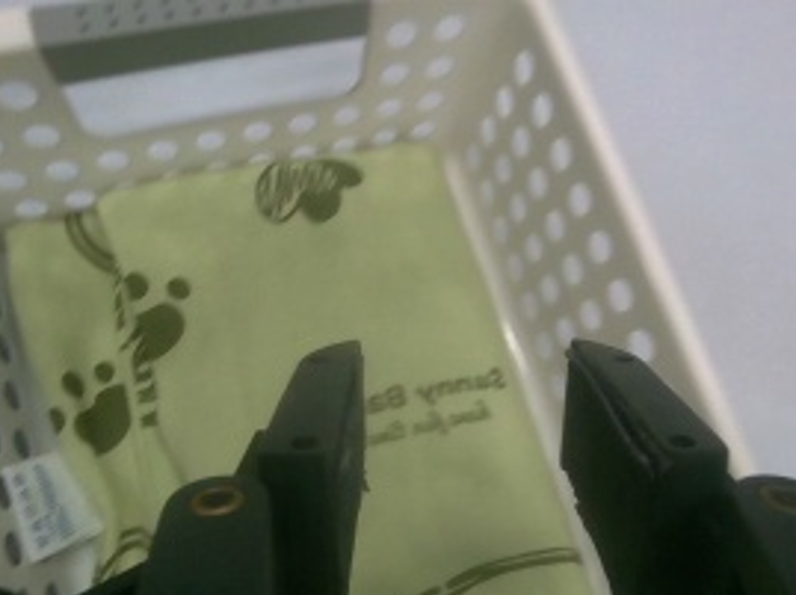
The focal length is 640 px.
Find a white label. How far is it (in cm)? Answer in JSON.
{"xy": [54, 519], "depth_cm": 18.3}
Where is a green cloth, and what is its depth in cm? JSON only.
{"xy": [235, 267], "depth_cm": 19.5}
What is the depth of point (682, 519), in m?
0.074
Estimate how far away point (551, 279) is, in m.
0.191
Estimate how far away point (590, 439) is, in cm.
9.2
